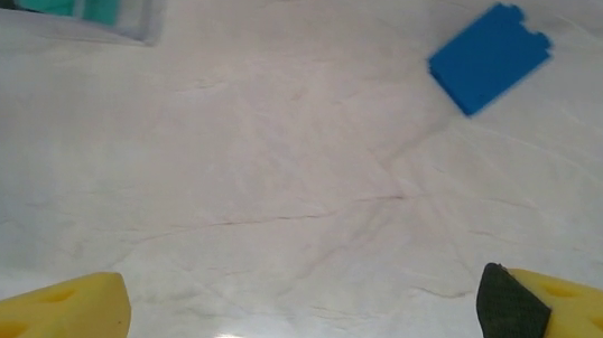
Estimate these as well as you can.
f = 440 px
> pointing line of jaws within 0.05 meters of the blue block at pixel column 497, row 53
no
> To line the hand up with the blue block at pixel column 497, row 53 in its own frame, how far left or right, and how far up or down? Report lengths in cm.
8.0 centimeters to the right / 2.0 centimeters up
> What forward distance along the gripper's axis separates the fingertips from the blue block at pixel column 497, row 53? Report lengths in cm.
approximately 10.9 centimeters
